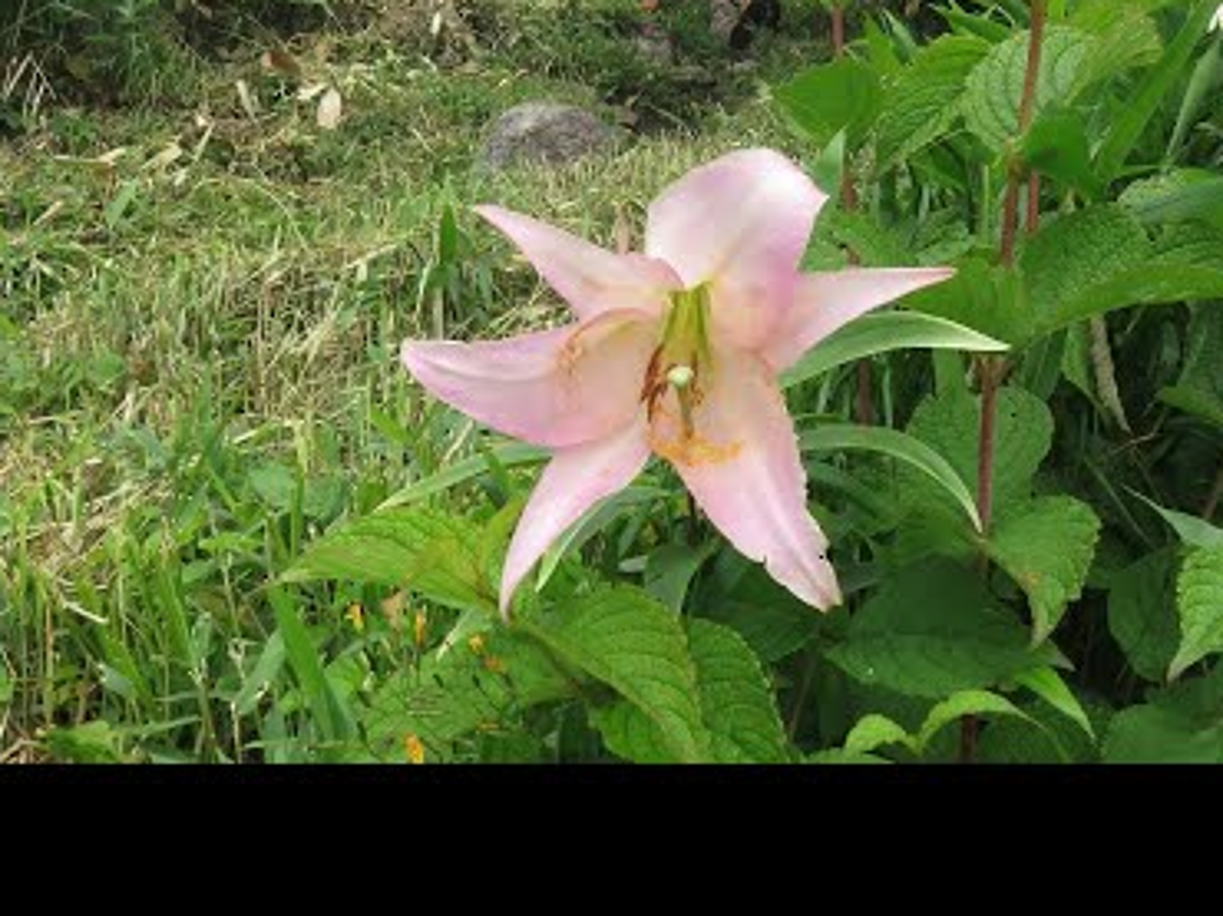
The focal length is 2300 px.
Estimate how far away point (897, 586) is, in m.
0.821
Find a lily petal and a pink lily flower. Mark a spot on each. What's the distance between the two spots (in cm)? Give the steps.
Lily petal: pixel (748, 474), depth ≈ 71.7 cm
Pink lily flower: pixel (675, 362), depth ≈ 73.4 cm
Offset in the image plane ≈ 4.1 cm
Depth offset = 73.4 - 71.7 = 1.7 cm
Straight-line distance = sqrt(offset in the image plane^2 + depth offset^2) = sqrt(4.1^2 + 1.7^2) = 4.4 cm
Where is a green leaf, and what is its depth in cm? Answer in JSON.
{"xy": [1165, 71], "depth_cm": 91.4}
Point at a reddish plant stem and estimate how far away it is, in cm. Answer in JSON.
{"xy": [999, 365], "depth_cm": 82.0}
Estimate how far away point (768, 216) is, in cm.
70.2
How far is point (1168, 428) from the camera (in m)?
0.955
